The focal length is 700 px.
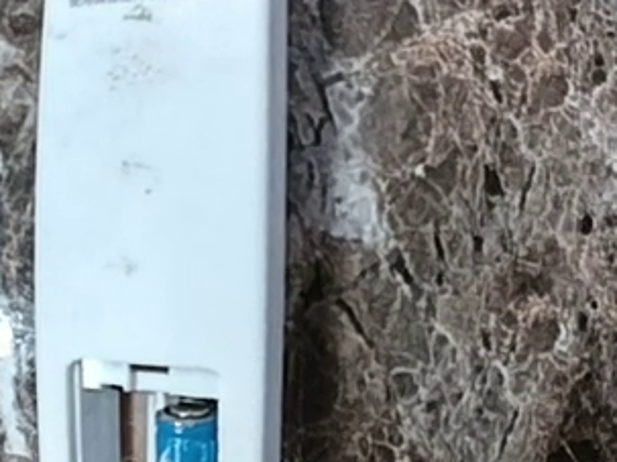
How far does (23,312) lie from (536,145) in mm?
94

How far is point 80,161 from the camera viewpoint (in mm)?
96

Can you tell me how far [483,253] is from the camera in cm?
11.1

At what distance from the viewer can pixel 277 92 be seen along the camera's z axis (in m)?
0.100

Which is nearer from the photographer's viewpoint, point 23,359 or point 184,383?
point 184,383

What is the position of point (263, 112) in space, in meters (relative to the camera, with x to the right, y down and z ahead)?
(-0.006, -0.016, 0.094)

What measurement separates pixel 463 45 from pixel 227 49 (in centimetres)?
4.1

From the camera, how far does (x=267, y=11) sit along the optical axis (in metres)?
0.094

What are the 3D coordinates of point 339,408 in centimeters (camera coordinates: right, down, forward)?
(0.5, 2.9, 11.3)

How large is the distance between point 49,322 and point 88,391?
0.47 inches

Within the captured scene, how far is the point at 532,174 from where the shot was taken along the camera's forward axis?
110 mm

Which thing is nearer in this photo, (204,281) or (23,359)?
(204,281)

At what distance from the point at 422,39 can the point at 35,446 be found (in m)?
0.101

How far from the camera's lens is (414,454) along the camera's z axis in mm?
112

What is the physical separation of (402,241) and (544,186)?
0.025m

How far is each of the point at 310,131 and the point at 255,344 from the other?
0.038 meters

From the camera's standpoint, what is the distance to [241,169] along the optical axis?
0.094 m

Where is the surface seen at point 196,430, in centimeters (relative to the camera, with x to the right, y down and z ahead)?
(-1.6, 2.9, 9.6)

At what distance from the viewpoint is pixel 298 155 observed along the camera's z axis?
0.114m

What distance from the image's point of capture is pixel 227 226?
9.4cm
